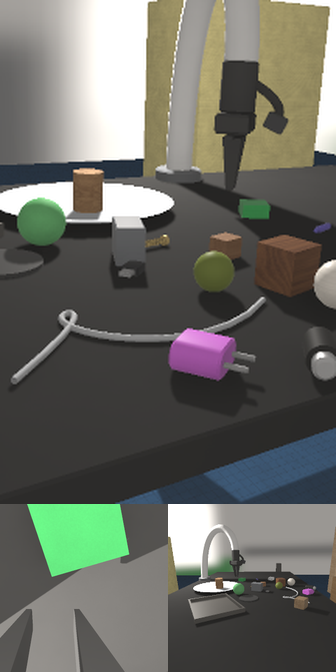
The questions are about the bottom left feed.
Relative to the camera, the spot at pixel (8, 580) sits at a depth of 129mm.
Between the spot at pixel (70, 531) and the spot at pixel (154, 536), the greater distance from the camera belongs to the spot at pixel (154, 536).
The z-distance from the camera to the block at (79, 534) is 104mm.
